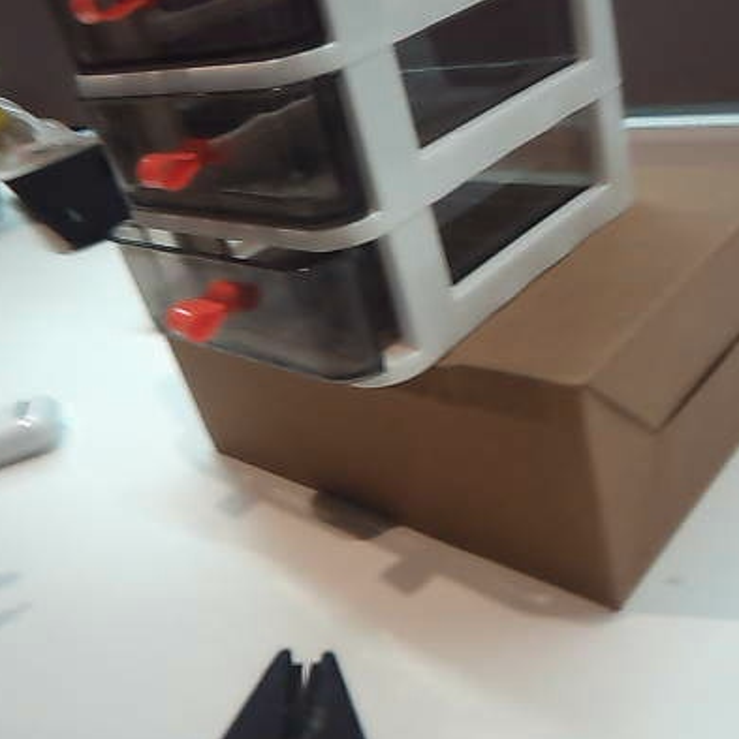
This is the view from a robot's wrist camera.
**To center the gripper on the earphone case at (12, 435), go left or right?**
Left.

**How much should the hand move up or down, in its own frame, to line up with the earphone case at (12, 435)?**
20.9 cm down.

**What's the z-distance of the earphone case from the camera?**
48.2 cm.

